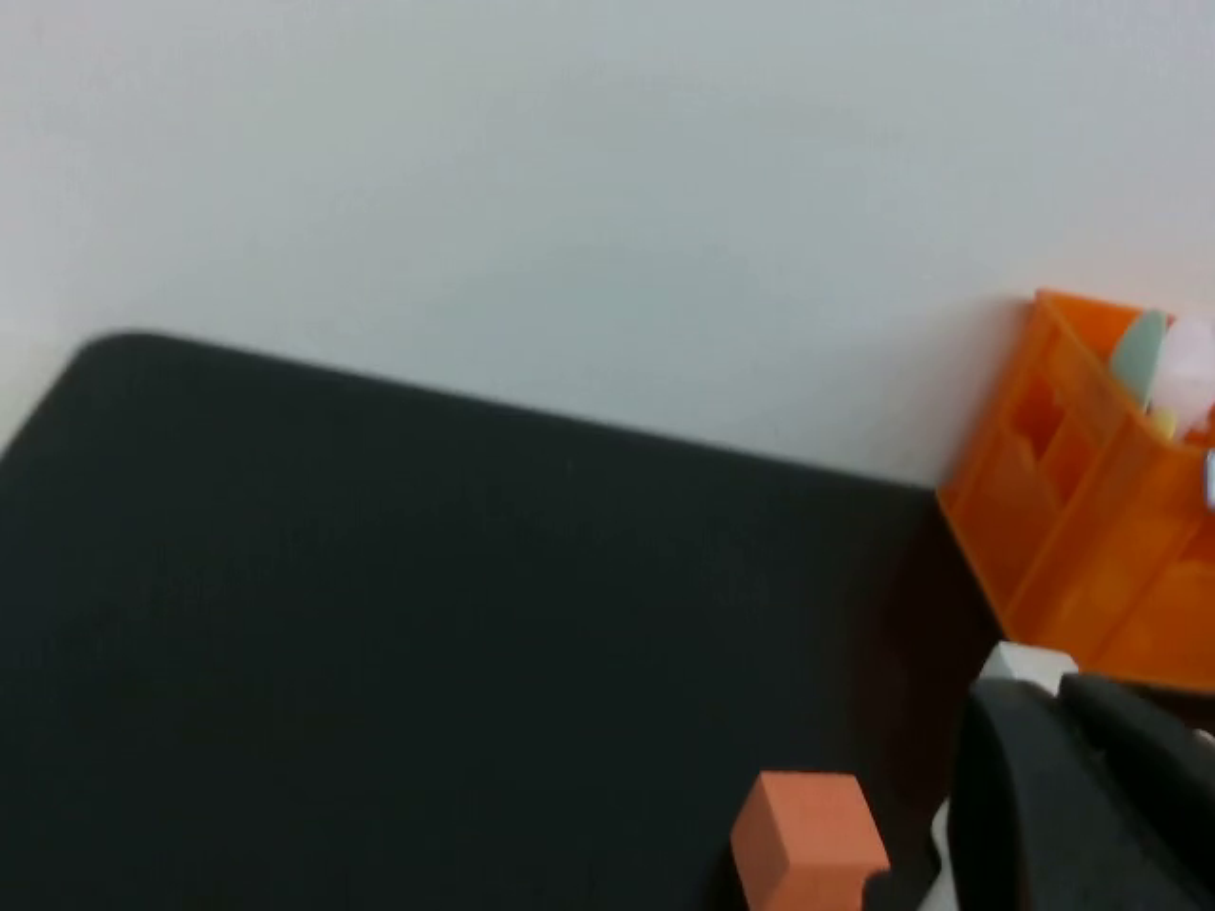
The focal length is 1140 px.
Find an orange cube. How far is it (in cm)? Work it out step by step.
Location: (807, 843)
Edges: (731, 840), (881, 840)
Span in the image = 881 − 731 = 150 px
Real span ≈ 5.4 cm
Distance from the camera = focal length × real span ÷ span in the image = 1140 × 5.4 ÷ 150 = 41.0 cm
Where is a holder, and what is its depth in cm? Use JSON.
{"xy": [1102, 551], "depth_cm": 50.6}
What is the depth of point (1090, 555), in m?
0.51
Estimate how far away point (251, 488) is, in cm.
52.6
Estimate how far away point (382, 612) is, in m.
0.48
